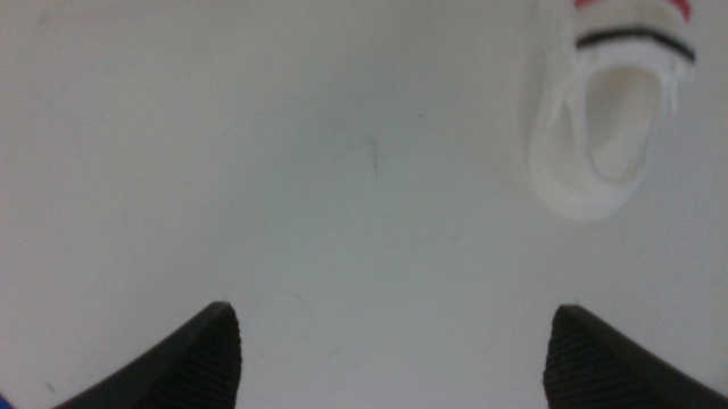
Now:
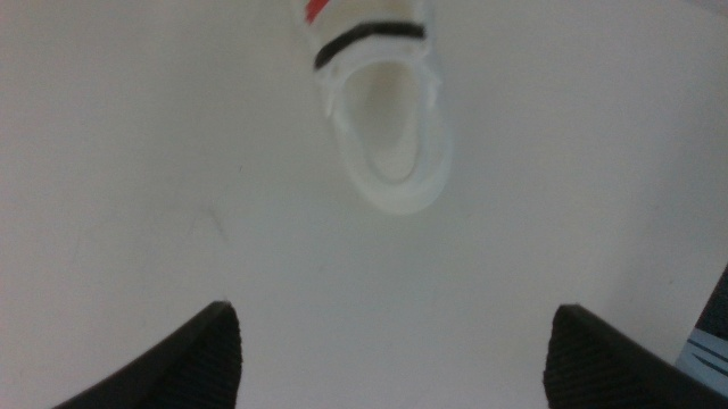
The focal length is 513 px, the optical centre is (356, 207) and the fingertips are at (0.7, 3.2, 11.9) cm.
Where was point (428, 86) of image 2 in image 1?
[664, 109]
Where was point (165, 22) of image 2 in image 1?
out of view
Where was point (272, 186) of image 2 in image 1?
[444, 144]
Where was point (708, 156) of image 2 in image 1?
out of view
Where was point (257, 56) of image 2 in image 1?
[486, 21]
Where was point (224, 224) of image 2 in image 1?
[381, 160]
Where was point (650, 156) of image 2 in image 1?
out of view
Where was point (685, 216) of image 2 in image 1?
out of view
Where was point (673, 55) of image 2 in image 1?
out of view
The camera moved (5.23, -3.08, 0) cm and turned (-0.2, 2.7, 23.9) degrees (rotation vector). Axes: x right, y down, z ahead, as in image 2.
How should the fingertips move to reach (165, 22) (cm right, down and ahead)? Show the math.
Same point in image 1: out of view, so can't triangulate
Estimated depth ~ 23.0 cm
Right of the camera = (x - centre x) * depth / focal length = (165 - 356) * 23.0 / 513 = -8.6 cm
Down from the camera = (y - centre y) * depth / focal length = (22 - 207) * 23.0 / 513 = -8.3 cm
Offset = (right, down, depth) - fingertips = (-8.6, -8.3, 23.0) - (0.7, 3.2, 11.9) = (-9.3, -11.5, 11.1) cm
Would the fingertips close on that exact spot? no
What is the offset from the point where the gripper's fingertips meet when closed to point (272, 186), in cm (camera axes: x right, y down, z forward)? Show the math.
Same point in image 1: (444, 144)
Lens distortion: small
Corrected for the turn = (444, 144) rotated by (0.2, -2.7, -23.9) degrees = (387, 117)
Parallax in x = 387 - 272 = 115 px
Pixels from centre = 387 - 356 = 31 px
Depth = (focal length * move right - pixels from centre * move ahead) / parallax = (513 * 5.23 - 31 * 0) / 115 = (2682.99 - 0) / 115 = 2682.99 / 115 = 23.3 cm
Right of the camera = (x - centre x) * depth / focal length = (272 - 356) * 23.3 / 513 = -3.8 cm
Down from the camera = (y - centre y) * depth / focal length = (186 - 207) * 23.3 / 513 = -1.0 cm
Offset = (right, down, depth) - fingertips = (-3.8, -1.0, 23.3) - (0.7, 3.2, 11.9) = (-4.5, -4.2, 11.4) cm
Would the fingertips close on that exact spot? no
